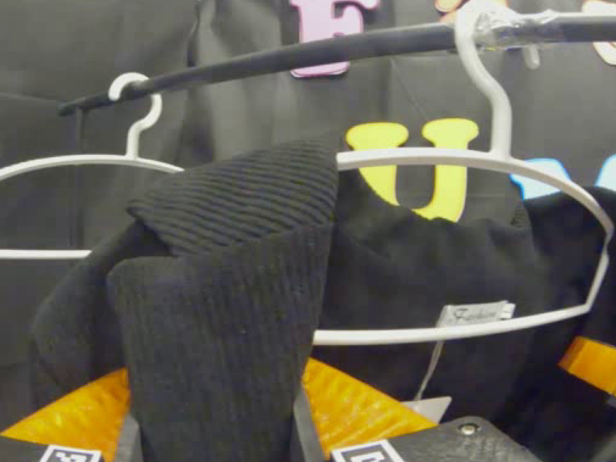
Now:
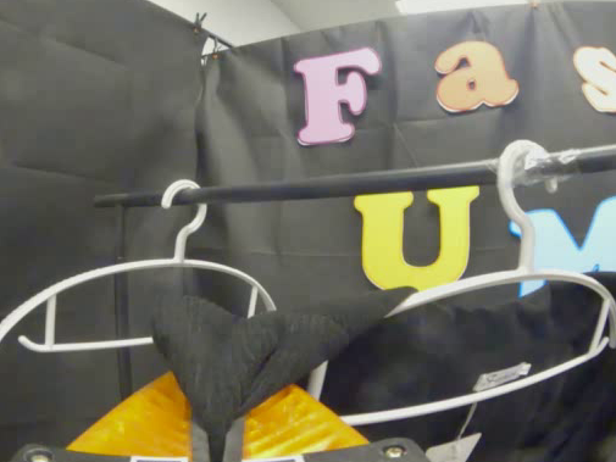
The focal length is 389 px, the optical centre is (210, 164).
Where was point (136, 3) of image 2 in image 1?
out of view
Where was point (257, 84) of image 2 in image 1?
[253, 17]
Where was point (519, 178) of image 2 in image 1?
[483, 36]
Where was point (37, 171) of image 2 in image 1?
[20, 97]
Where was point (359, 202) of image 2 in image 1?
[351, 135]
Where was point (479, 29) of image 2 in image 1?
out of view
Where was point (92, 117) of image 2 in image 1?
[78, 46]
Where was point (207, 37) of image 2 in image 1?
out of view
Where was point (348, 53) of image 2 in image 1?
out of view
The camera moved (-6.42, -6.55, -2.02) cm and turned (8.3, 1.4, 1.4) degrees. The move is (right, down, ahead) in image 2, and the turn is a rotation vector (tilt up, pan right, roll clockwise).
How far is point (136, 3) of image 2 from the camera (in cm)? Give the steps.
Same point in image 1: out of view, so can't triangulate
Depth ~ 125.8 cm
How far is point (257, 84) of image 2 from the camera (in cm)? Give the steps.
Same point in image 1: (253, 17)
Lens distortion: too large to triangulate
Depth ~ 127.6 cm
